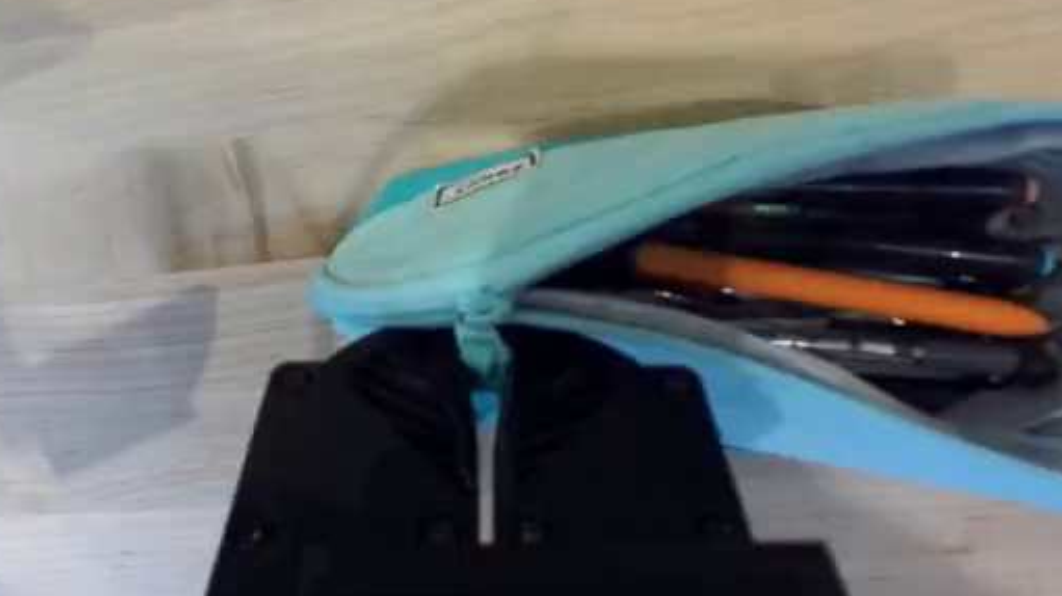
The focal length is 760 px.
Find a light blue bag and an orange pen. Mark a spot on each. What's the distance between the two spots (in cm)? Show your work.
Light blue bag: at (476, 225), depth: about 20.3 cm
Orange pen: at (772, 279), depth: about 21.8 cm
Offset in the image plane: about 8.6 cm
Depth offset = 21.8 - 20.3 = 1.5 cm
Total distance = sqrt(offset in the image plane^2 + depth offset^2) = sqrt(8.6^2 + 1.5^2) = 8.7 cm
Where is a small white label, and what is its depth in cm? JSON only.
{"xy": [499, 173], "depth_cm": 21.8}
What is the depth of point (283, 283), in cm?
27.8
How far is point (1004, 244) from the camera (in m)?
0.212
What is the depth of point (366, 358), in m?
0.171
